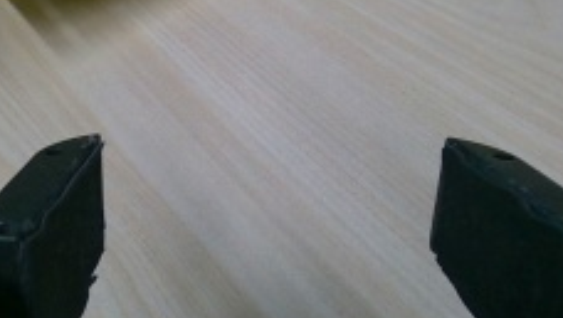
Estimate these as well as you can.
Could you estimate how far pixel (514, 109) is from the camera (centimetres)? 16.4 cm
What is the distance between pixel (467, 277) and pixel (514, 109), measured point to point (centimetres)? 8.8 cm
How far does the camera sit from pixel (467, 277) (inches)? 3.6 in
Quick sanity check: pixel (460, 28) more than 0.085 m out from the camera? yes
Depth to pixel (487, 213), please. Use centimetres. 8.6 cm
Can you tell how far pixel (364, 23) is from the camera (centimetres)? 18.4 cm
